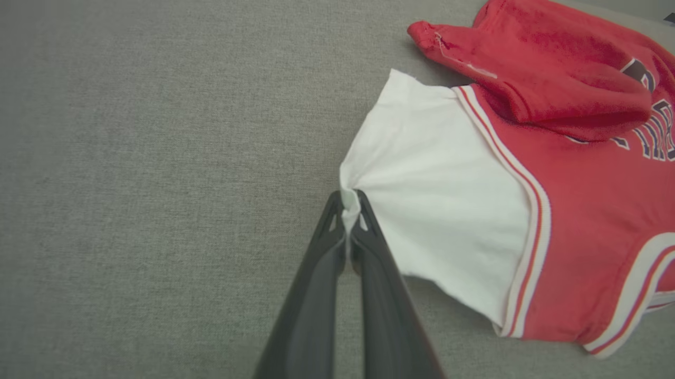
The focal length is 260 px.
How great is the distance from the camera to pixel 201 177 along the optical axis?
15.9 centimetres

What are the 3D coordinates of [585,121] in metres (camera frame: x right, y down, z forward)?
(0.198, -0.047, 0.196)

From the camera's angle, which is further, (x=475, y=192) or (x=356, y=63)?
(x=356, y=63)

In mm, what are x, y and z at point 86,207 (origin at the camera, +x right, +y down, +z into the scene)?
(-147, 16, 147)

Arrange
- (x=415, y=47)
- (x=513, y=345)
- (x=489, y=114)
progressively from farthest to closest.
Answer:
(x=415, y=47), (x=489, y=114), (x=513, y=345)

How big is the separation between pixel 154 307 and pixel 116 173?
0.085 m

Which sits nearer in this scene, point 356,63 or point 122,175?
point 122,175

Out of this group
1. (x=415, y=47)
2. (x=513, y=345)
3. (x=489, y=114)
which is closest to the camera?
(x=513, y=345)

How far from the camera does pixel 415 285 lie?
153mm

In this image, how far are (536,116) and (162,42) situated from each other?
29.1 centimetres

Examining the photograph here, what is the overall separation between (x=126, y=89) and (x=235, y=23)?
98 mm

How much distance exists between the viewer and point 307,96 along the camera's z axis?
189mm

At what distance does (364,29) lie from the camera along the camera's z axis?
0.224 meters

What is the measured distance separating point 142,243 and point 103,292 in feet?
0.103

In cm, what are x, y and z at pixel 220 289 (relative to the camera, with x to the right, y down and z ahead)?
(-6.4, 6.0, 14.1)

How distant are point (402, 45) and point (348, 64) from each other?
0.055 meters

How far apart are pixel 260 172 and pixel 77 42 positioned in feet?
0.630

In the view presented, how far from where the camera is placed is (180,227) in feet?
0.487

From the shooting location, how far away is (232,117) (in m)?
0.176

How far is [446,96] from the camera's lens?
19.1 cm

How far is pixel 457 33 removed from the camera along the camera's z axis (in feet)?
0.678

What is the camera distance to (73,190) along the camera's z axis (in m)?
0.149

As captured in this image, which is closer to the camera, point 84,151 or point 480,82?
point 84,151
